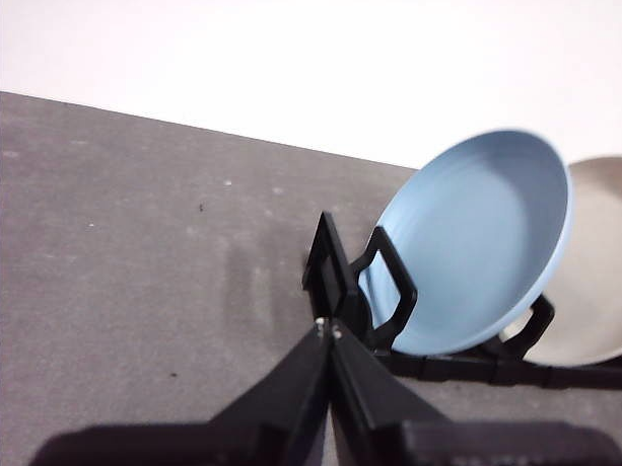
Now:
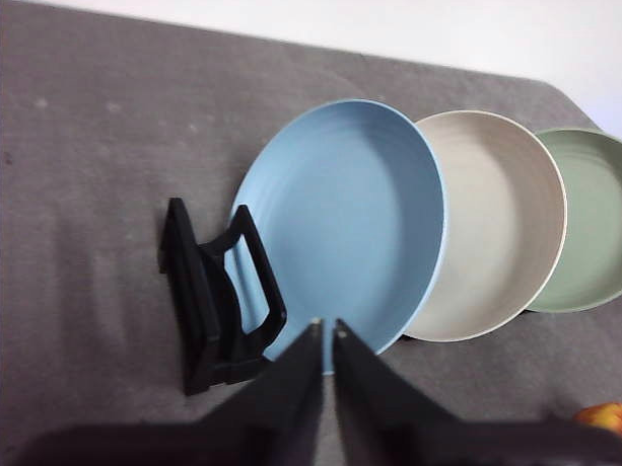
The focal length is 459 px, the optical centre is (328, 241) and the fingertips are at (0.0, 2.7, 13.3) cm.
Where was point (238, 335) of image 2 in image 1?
[369, 329]
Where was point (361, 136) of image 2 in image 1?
[493, 167]
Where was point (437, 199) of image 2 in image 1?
[561, 202]
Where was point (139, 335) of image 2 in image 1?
[283, 326]
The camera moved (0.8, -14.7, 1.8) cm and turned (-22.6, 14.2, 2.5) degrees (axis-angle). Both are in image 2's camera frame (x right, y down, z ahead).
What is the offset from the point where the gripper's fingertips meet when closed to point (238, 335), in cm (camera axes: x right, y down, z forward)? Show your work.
Match in image 1: (369, 329)
Lens distortion: small
Without the rotation = (369, 329) rotated by (22.6, -14.2, -2.5) degrees = (253, 145)
Parallax in y = 145 - 335 = -190 px
Pixels from centre = 145 - 241 = -96 px
Depth = (focal length * move down - pixels from centre * move ahead) / parallax = (459 * (-14.7) - (-96) * 1.8) / (-190) = (-6747.3 - (-172.8)) / (-190) = -6574.5 / (-190) = 34.6 cm
Right of the camera = (x - centre x) * depth / focal length = (238 - 328) * 34.6 / 459 = -6.8 cm
Down from the camera = (y - centre y) * depth / focal length = (335 - 241) * 34.6 / 459 = 7.1 cm
Offset = (right, down, depth) - fingertips = (-6.8, 7.1, 34.6) - (0.0, 2.7, 13.3) = (-6.8, 4.4, 21.3) cm
Between the fingers? no
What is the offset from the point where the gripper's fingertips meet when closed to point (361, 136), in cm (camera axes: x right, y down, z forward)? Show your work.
Match in image 1: (493, 167)
Lens distortion: small
Without the rotation = (493, 167) rotated by (22.6, -14.2, -2.5) degrees = (379, -38)
Parallax in y = -38 - 136 = -174 px
Pixels from centre = -38 - 241 = -279 px
Depth = (focal length * move down - pixels from centre * move ahead) / parallax = (459 * (-14.7) - (-279) * 1.8) / (-174) = (-6747.3 - (-502.2)) / (-174) = -6245.1 / (-174) = 35.9 cm
Right of the camera = (x - centre x) * depth / focal length = (361 - 328) * 35.9 / 459 = 2.6 cm
Down from the camera = (y - centre y) * depth / focal length = (136 - 241) * 35.9 / 459 = -8.2 cm
Offset = (right, down, depth) - fingertips = (2.6, -8.2, 35.9) - (0.0, 2.7, 13.3) = (2.6, -10.9, 22.6) cm
Between the fingers? no
